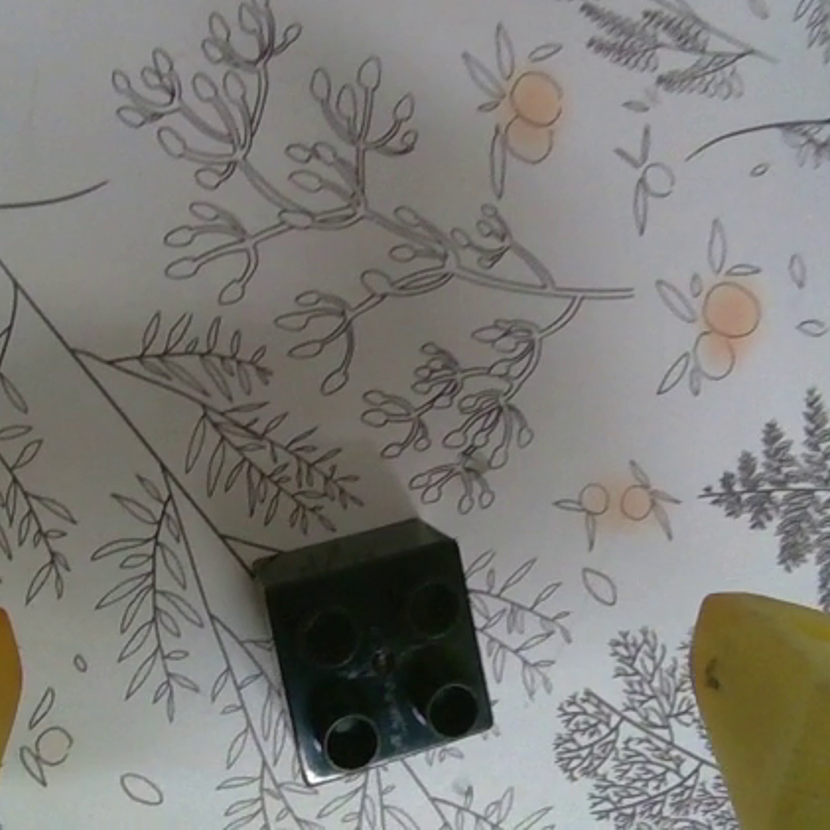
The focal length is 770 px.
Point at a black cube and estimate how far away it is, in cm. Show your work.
Location: (373, 653)
Edge pixels: (280, 670), (474, 626)
Size in pixels = sqrt((474 - 280)^2 + (670 - 626)^2) = 199 px
Actual size: about 3.1 cm
Distance = focal length * actual size / size in pixels = 770 * 3.1 / 199 = 12.0 cm
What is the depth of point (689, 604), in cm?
15.1
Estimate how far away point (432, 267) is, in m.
0.141
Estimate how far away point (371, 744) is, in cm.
11.6
